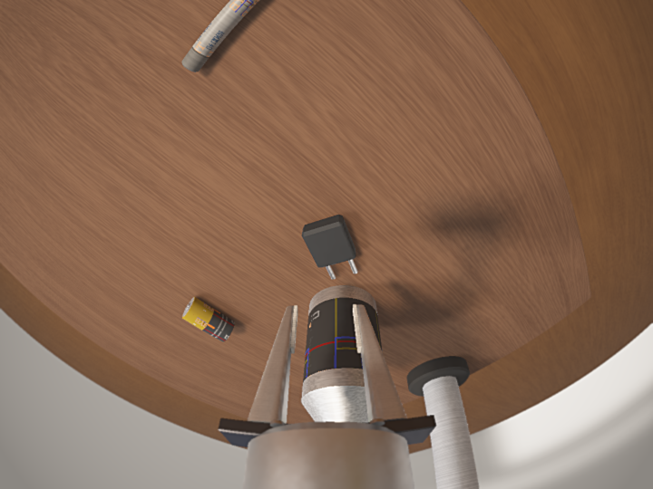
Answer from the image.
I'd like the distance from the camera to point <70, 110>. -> 0.145 m
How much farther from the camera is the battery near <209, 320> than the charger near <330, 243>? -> 0.052 m
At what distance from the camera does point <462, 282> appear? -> 0.245 m
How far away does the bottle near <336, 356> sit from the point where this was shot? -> 0.189 m
